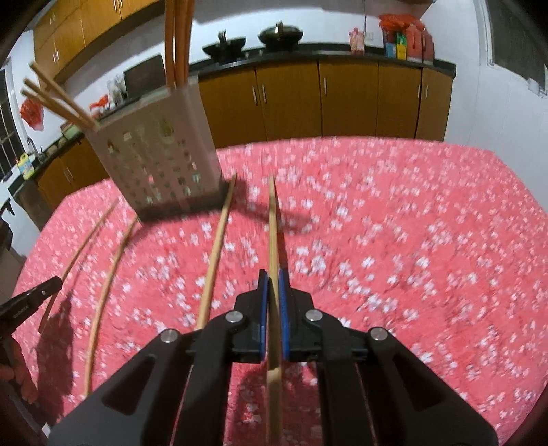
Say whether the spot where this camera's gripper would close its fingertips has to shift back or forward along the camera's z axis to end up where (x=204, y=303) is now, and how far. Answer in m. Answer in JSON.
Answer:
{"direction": "forward", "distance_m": 0.025}

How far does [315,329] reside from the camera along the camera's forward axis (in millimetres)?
70

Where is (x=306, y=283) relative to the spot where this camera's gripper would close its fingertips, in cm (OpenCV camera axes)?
(2.5, 1.1, 3.1)

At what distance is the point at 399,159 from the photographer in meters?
0.274

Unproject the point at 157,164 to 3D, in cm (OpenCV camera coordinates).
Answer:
(-12.1, -6.2, 18.9)

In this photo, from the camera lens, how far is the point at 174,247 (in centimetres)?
20.5

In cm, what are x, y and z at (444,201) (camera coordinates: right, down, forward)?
(21.8, -2.8, 20.0)

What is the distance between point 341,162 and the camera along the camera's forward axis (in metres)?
0.278

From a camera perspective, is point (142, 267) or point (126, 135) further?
point (142, 267)

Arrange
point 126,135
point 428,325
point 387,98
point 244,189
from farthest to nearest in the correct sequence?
point 387,98 > point 244,189 > point 126,135 > point 428,325

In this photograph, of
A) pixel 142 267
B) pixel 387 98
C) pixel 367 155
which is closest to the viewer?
pixel 142 267

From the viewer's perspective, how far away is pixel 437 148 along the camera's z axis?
29.7 cm

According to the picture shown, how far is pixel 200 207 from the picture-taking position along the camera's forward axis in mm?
237

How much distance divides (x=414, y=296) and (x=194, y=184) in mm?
237

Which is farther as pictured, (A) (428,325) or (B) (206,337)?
(A) (428,325)

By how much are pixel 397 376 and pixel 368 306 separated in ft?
0.335

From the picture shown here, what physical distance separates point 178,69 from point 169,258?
17.8 centimetres

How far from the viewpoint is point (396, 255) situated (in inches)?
6.44

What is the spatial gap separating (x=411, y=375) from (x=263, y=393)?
102 mm

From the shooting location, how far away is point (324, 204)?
0.221 meters

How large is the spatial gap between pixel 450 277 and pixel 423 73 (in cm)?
163.1

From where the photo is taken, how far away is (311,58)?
940 millimetres

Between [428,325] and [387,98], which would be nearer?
[428,325]

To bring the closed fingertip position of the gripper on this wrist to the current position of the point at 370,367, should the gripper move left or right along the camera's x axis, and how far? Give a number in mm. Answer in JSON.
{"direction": "right", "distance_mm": 32}

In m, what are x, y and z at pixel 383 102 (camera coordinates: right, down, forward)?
(0.754, -0.832, 1.120)

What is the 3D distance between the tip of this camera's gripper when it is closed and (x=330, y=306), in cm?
5.0

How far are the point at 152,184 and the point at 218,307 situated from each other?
15.3cm
